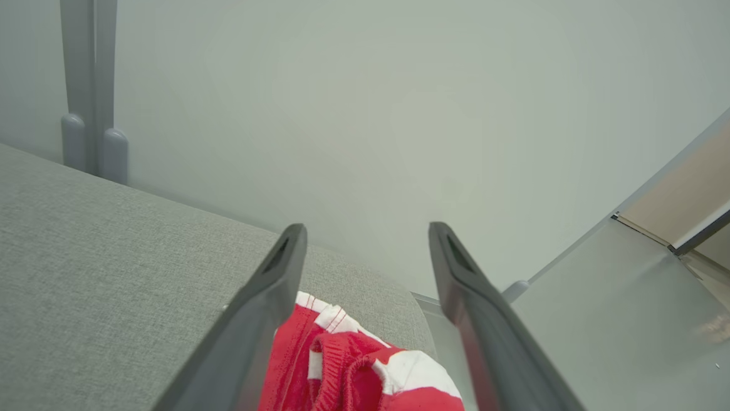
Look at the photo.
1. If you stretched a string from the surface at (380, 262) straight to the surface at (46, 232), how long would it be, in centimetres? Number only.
61.0
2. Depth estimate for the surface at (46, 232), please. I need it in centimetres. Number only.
22.7
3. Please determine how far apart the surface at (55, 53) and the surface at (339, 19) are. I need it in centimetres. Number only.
44.0
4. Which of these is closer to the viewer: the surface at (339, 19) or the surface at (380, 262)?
surface at (339, 19)
